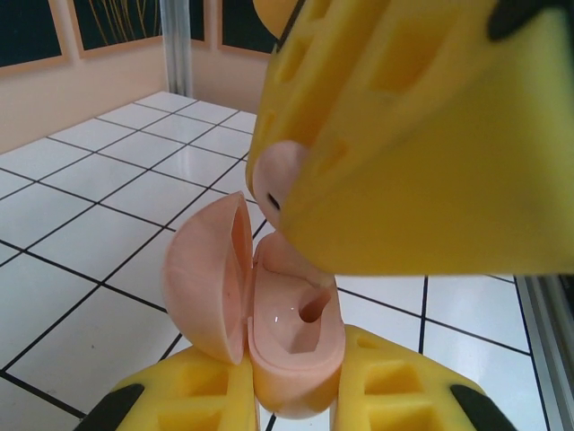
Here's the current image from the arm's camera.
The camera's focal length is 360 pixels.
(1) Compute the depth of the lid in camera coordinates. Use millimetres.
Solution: about 69 millimetres
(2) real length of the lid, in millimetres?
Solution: about 33 millimetres
